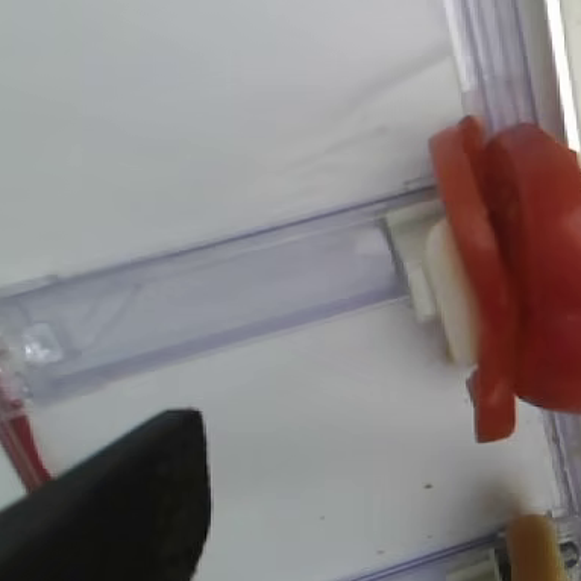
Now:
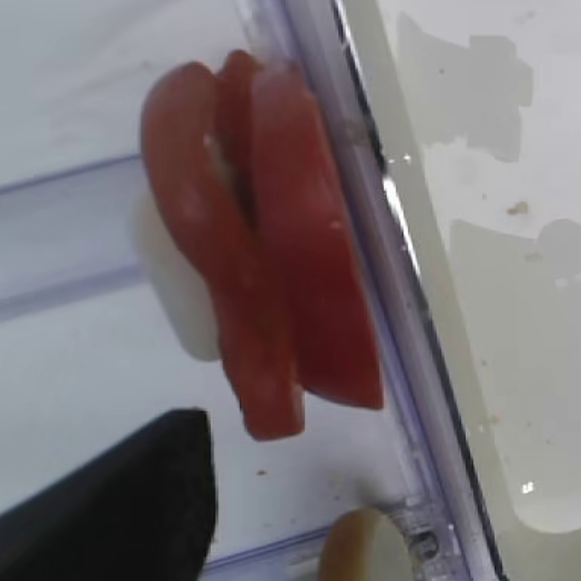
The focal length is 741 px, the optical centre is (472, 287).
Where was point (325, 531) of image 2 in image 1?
[481, 541]
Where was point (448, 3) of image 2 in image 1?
out of view
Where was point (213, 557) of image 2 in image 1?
[378, 567]
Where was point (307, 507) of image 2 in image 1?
[465, 518]
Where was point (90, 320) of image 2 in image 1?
[305, 345]
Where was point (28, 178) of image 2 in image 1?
[272, 221]
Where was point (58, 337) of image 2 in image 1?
[276, 360]
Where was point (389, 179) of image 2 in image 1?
hidden
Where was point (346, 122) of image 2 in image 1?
hidden
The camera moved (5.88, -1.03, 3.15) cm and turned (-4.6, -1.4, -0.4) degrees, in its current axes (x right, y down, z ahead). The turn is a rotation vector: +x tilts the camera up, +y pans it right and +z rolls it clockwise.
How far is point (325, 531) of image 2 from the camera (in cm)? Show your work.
Match in image 1: (481, 541)
Lens distortion: small
Without the rotation = (481, 541) rotated by (4.6, 1.4, 0.4) degrees = (497, 476)
Parallax in x = 497 − 325 = 172 px
Pixels from centre = 497 − 472 = 25 px
Depth = (focal length × move right − pixels from centre × move ahead) ÷ parallax = (741 × 5.88 − 25 × 3.15) ÷ 172 = (4357.08 − 78.75) ÷ 172 = 4278.33 ÷ 172 = 24.9 cm
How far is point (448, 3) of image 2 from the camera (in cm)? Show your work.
Match in image 1: out of view, so can't triangulate
Estimated depth ≈ 18.6 cm
